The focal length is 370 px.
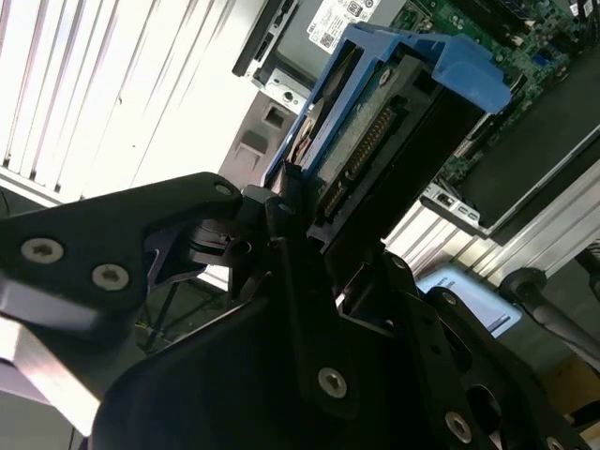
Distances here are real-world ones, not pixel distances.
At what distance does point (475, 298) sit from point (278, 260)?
0.673 m

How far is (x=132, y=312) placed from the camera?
0.066m

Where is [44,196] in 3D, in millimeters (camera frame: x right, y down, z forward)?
(-417, -44, 605)

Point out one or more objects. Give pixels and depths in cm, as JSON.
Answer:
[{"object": "disk", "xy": [375, 141], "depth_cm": 11.5}]

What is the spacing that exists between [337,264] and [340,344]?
58 mm

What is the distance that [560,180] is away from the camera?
0.394 metres

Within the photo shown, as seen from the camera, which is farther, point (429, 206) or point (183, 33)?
point (183, 33)

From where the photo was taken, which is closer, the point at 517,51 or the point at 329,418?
the point at 329,418

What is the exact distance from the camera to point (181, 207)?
0.311 feet

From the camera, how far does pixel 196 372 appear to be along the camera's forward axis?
0.063 meters

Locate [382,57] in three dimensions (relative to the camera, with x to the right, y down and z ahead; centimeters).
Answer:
(2.8, -5.5, 12.3)

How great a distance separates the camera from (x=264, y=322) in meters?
0.079

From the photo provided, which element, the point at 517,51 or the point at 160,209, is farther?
the point at 517,51

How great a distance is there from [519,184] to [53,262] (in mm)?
475

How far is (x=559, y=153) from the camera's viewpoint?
1.302 feet

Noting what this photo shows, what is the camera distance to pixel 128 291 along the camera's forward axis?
2.69 inches

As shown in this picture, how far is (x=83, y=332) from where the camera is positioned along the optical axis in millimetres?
65
